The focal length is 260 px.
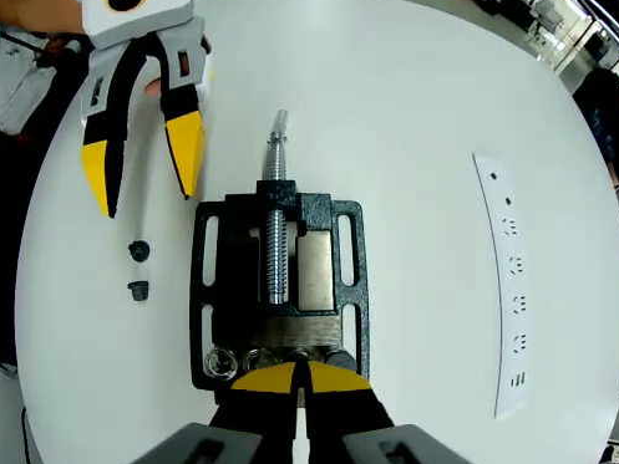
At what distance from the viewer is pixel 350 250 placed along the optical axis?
8.30 inches

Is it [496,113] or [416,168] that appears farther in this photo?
[496,113]

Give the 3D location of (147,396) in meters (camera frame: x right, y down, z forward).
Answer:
(-0.138, 0.141, 0.162)

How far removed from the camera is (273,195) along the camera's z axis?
17.5 cm

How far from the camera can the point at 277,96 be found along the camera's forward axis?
0.837 feet

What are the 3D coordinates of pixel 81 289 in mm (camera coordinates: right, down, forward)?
(-223, 54, 182)

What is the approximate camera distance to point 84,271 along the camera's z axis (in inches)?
7.36

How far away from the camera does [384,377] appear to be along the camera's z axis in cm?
18.4

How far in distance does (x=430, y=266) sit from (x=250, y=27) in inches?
15.57

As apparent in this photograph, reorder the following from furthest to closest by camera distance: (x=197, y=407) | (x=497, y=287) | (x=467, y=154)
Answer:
(x=467, y=154), (x=497, y=287), (x=197, y=407)

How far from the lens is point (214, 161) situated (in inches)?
8.96

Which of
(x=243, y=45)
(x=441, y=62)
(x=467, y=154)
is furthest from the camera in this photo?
(x=441, y=62)

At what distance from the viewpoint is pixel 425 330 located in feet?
0.65

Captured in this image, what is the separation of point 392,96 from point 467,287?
0.22 meters

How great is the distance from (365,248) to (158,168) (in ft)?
0.68

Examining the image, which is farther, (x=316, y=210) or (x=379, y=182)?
(x=379, y=182)

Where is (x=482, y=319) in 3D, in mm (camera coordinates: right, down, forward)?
(166, 81, 202)

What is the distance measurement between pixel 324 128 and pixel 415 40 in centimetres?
27.5

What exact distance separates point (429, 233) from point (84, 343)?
34.6 centimetres

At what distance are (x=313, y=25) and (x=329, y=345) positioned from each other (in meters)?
0.41

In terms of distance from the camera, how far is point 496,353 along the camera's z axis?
19.2 centimetres

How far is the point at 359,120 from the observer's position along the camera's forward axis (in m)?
0.25

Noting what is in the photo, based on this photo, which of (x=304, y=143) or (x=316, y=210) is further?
(x=304, y=143)
